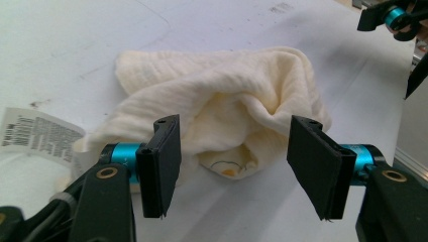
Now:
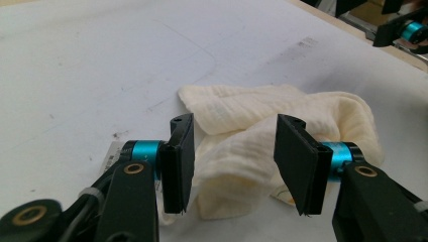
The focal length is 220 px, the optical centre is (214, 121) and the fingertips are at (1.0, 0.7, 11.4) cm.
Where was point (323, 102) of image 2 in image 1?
[255, 57]
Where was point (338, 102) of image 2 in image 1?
[276, 57]
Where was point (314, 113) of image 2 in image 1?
[238, 67]
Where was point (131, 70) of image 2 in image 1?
[67, 35]
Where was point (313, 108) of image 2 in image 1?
[238, 63]
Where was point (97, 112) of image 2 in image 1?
[16, 79]
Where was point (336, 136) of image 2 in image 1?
[267, 96]
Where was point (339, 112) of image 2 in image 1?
[278, 70]
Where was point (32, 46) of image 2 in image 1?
out of view
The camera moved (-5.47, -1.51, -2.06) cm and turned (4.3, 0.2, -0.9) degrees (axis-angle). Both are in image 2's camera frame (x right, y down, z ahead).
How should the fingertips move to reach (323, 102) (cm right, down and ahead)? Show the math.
In image 1: (255, 57)
Lens distortion: small
Corrected for the turn = (255, 57) rotated by (-4.3, -0.2, 0.9) degrees = (254, 75)
Shift in x = 254 - 323 = -69 px
Pixels from centre = 254 - 214 = 40 px
Depth = (focal length * move right - pixels from centre * move ahead) / shift = (220 * (-5.47) - 40 * (-2.06)) / (-69) = (-1203.4 - (-82.4)) / (-69) = -1121 / (-69) = 16.2 cm
Right of the camera = (x - centre x) * depth / focal length = (323 - 214) * 16.2 / 220 = 8.0 cm
Down from the camera = (y - centre y) * depth / focal length = (102 - 121) * 16.2 / 220 = -1.4 cm
From the fingertips = (right, down, depth) - fingertips = (8.0, -1.4, 16.2) - (1.0, 0.7, 11.4) = (7.0, -2.1, 4.8) cm
Between the fingers? no
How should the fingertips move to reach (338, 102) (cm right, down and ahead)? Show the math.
In image 1: (276, 57)
Lens distortion: small
Corrected for the turn = (276, 57) rotated by (-4.3, -0.2, 0.9) degrees = (275, 76)
Shift in x = 275 - 338 = -63 px
Pixels from centre = 275 - 214 = 61 px
Depth = (focal length * move right - pixels from centre * move ahead) / shift = (220 * (-5.47) - 61 * (-2.06)) / (-63) = (-1203.4 - (-125.66)) / (-63) = -1077.74 / (-63) = 17.1 cm
Right of the camera = (x - centre x) * depth / focal length = (338 - 214) * 17.1 / 220 = 9.6 cm
Down from the camera = (y - centre y) * depth / focal length = (102 - 121) * 17.1 / 220 = -1.5 cm
From the fingertips = (right, down, depth) - fingertips = (9.6, -1.5, 17.1) - (1.0, 0.7, 11.4) = (8.6, -2.2, 5.7) cm
Between the fingers? no
